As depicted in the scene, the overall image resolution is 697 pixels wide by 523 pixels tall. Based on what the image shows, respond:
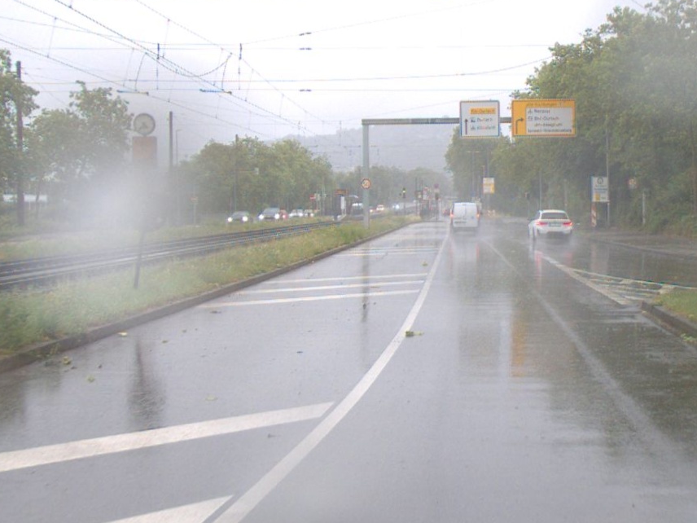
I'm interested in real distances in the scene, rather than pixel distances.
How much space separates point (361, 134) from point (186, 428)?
6526 centimetres

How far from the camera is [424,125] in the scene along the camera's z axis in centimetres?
7368

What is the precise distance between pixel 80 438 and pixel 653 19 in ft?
181

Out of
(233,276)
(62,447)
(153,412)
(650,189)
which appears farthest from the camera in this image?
(650,189)

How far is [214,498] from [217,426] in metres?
2.28

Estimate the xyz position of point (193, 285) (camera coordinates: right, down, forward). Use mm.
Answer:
(-2485, 366, 21903)

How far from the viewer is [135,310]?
57.7ft

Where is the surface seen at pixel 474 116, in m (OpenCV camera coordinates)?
(7.04, -7.74, 73.36)

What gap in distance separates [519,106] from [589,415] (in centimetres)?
1691

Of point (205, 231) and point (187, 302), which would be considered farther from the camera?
point (205, 231)

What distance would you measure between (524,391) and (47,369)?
6192cm

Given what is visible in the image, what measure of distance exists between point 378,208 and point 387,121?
15.4ft

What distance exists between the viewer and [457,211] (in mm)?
74070

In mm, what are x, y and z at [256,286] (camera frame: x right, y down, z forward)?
(-1774, 449, 26049)

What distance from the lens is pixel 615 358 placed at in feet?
238

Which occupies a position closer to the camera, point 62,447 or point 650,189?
point 62,447

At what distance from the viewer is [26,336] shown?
525 inches

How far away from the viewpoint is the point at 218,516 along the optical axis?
6.74m

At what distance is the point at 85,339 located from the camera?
48.8 ft

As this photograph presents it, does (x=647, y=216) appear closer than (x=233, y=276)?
No

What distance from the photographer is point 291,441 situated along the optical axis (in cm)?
906

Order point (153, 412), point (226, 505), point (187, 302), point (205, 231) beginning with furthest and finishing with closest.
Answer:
1. point (205, 231)
2. point (187, 302)
3. point (153, 412)
4. point (226, 505)

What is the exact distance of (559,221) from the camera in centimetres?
5819
